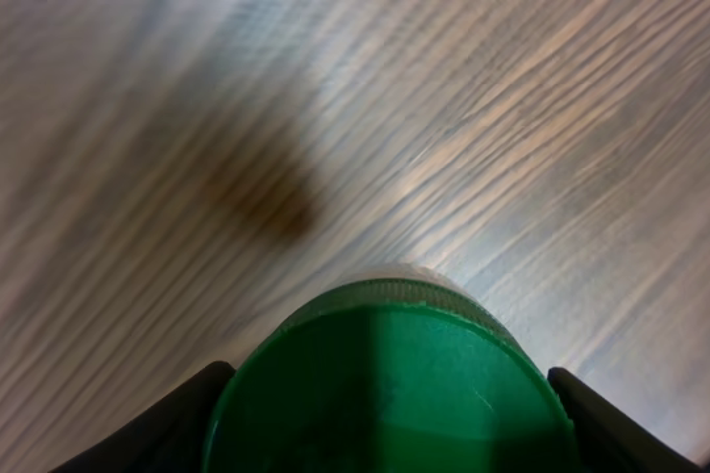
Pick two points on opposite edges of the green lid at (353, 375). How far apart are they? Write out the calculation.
Physical span ~ 5.3 cm
Endpoints: (234, 376), (540, 374)
Span in pixels = sqrt((540 - 234)**2 + (376 - 374)**2) = 306 px
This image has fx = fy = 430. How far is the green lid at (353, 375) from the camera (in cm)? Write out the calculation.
Distance = focal length * physical span / span in pixels = 430 * 5.3 / 306 = 7.4 cm
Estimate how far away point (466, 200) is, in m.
0.217
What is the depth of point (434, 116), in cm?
19.9
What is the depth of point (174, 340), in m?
0.199
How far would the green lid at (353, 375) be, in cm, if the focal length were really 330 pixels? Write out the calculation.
Distance = focal length * physical span / span in pixels = 330 * 5.3 / 306 = 5.7 cm
